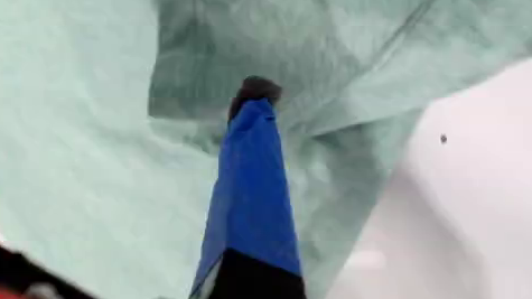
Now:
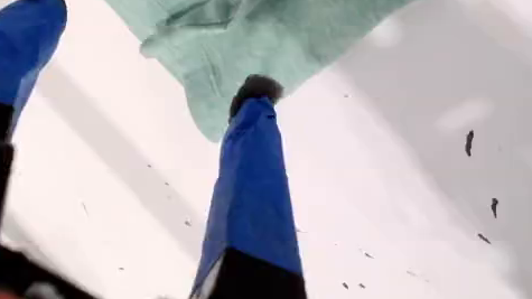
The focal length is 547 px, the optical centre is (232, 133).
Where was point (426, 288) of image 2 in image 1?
out of view
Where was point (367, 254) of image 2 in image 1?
out of view
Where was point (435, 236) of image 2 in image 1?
out of view
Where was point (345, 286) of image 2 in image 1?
out of view
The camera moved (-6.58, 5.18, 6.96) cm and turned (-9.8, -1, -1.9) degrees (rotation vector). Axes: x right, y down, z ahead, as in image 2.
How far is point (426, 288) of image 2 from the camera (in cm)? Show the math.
In image 1: out of view, so can't triangulate
Depth ≈ 26.4 cm
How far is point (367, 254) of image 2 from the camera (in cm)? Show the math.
In image 1: out of view, so can't triangulate
Depth ≈ 27.0 cm
